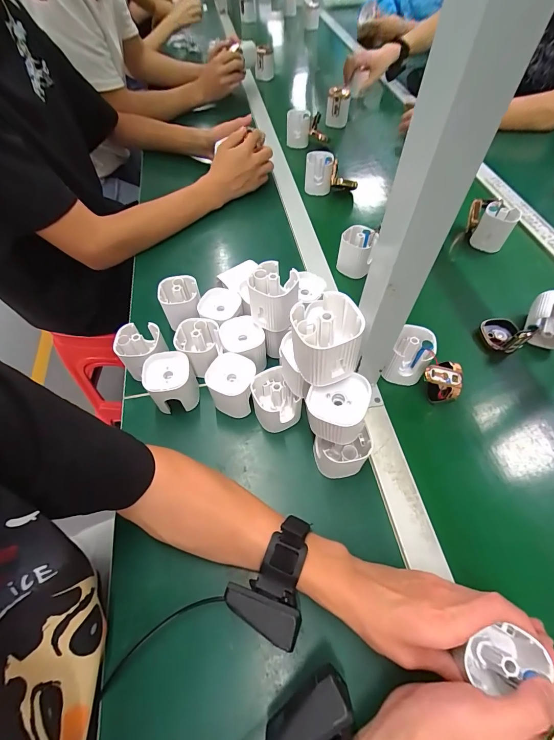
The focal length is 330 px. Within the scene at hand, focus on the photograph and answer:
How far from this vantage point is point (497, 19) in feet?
0.491

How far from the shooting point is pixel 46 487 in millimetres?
236

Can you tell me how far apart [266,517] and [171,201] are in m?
0.567

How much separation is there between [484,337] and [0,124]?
2.448 feet

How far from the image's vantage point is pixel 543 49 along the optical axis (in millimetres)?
835

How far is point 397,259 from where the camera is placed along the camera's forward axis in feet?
0.872

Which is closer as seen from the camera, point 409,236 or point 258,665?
point 409,236

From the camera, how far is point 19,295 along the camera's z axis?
2.371ft

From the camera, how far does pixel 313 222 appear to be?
2.488ft

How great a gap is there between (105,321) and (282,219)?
48.7 cm

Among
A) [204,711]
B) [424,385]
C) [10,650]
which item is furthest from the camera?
[424,385]

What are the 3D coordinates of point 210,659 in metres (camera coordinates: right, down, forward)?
(-0.060, 0.262, 0.300)

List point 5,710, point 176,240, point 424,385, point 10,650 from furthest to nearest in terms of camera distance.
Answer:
point 176,240
point 424,385
point 10,650
point 5,710

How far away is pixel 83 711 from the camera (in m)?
0.271

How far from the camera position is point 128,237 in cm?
58.7

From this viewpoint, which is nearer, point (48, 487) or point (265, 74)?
point (48, 487)

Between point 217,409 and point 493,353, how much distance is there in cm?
40.6

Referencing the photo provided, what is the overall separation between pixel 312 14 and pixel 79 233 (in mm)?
1342

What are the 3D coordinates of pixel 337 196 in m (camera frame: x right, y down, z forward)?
(0.128, -0.368, 0.705)

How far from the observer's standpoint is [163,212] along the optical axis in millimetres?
607

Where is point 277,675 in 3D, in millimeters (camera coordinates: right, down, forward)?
(1, 272, 295)

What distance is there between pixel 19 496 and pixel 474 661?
38.1 centimetres
